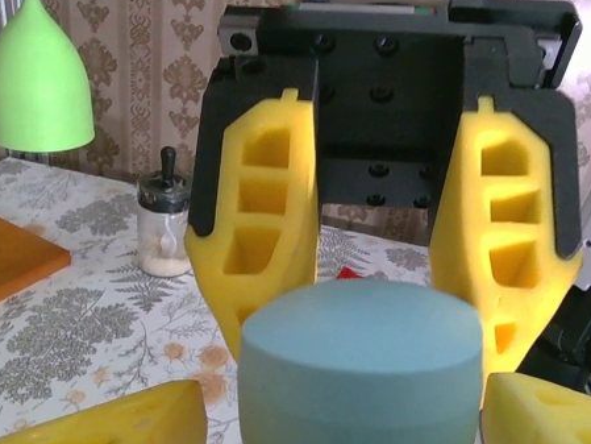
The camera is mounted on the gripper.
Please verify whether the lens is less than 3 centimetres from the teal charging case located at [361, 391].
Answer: no
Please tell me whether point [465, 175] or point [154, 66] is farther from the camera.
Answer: point [154, 66]
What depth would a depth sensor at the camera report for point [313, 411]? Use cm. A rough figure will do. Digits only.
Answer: 7
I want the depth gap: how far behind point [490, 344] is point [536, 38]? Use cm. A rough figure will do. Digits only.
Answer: 2
